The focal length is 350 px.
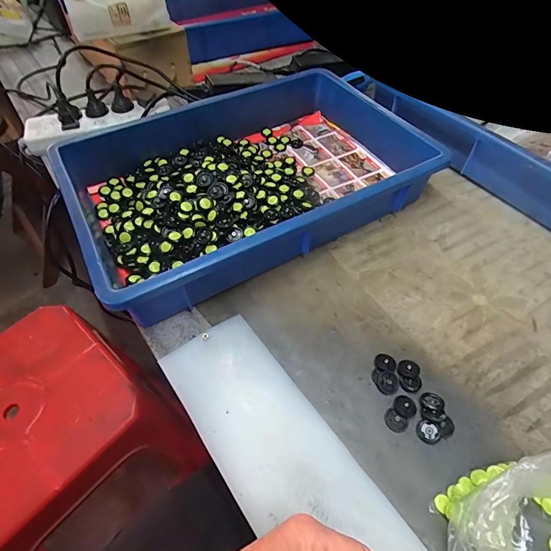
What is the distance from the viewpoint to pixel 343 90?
1.703 feet

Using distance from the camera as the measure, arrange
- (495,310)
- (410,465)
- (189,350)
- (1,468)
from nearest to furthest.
(410,465) < (189,350) < (495,310) < (1,468)

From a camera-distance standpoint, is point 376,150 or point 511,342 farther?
point 376,150

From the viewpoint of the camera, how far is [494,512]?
24.0cm

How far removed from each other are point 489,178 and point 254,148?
0.333 metres

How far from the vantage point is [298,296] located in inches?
15.21

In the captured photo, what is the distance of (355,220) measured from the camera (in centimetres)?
42.9

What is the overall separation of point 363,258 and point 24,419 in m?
0.500

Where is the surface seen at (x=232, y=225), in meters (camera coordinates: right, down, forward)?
(-0.049, -0.058, 0.398)

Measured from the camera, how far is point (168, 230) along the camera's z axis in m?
0.390

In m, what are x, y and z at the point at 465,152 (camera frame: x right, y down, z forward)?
(0.258, -0.167, 0.470)

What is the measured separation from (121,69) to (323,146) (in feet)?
1.084

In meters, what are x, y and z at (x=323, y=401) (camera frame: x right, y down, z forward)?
(0.045, 0.116, 0.321)

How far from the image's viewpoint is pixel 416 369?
33.4 centimetres

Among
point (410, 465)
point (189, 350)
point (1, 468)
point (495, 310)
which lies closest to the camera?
point (410, 465)

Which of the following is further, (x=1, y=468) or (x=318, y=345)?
(x=1, y=468)

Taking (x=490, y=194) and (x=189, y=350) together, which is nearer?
(x=189, y=350)

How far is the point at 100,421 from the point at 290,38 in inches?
32.71

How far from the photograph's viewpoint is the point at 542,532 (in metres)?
0.261

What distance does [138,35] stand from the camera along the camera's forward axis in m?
0.553

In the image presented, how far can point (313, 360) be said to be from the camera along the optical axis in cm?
34.7

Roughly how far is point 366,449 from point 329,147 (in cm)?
42.5

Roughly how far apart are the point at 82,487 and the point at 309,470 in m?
0.350
